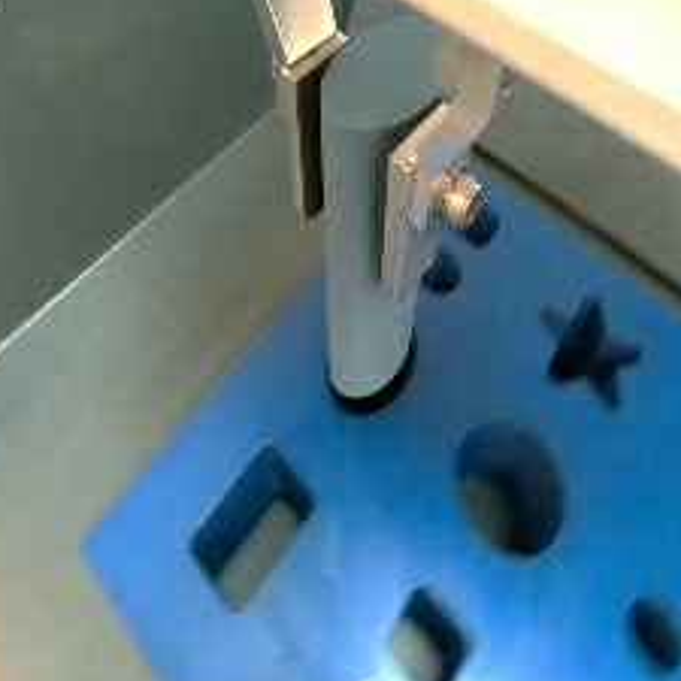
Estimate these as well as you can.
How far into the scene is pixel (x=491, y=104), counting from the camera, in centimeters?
9.3 cm
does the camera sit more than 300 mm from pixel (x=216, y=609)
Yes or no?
no
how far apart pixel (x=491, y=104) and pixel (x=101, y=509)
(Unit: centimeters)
22.1 cm
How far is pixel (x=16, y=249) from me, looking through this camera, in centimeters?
25.7 cm
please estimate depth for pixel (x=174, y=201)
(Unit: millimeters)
315 mm
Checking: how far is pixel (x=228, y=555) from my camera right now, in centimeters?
21.1 cm
